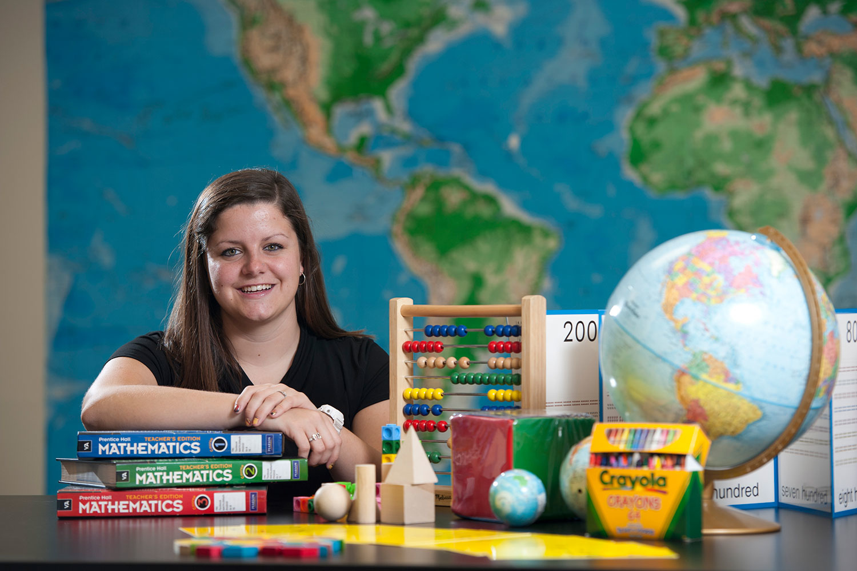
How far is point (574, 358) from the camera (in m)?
2.917
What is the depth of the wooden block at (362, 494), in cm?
271.8
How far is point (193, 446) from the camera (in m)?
2.828
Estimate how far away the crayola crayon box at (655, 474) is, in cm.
257.0
